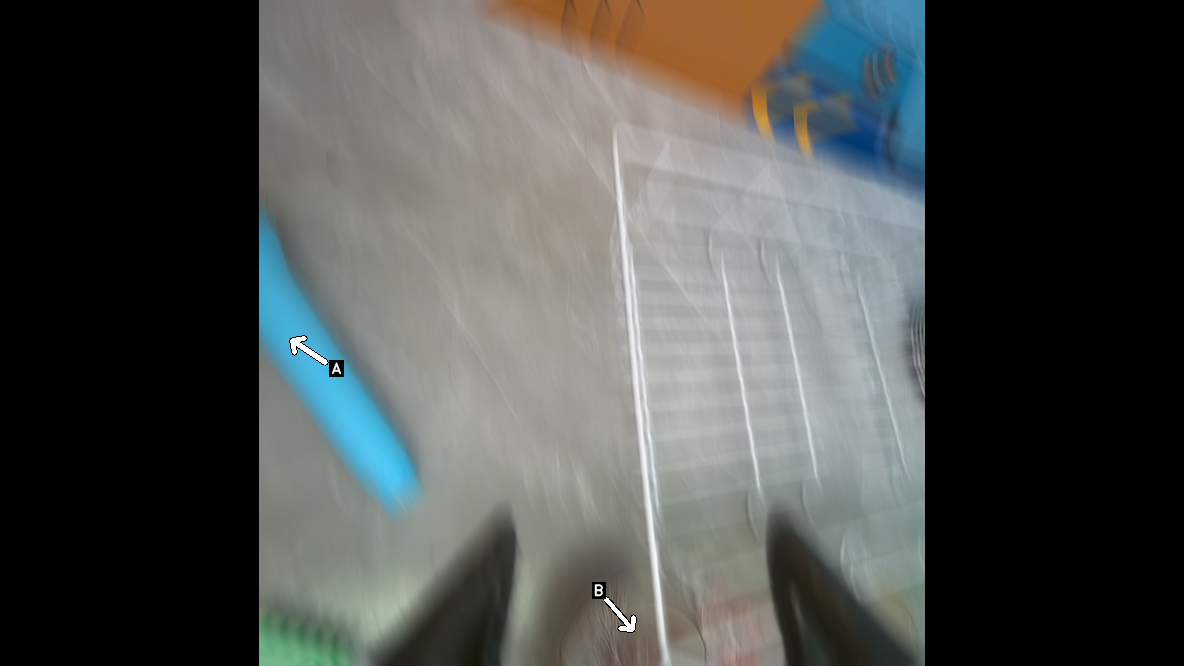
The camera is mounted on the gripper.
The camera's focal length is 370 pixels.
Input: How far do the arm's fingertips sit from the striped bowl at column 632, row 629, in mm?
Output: 285
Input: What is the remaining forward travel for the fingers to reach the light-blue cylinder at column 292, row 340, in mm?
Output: 156
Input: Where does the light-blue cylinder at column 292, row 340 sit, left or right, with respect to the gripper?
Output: left
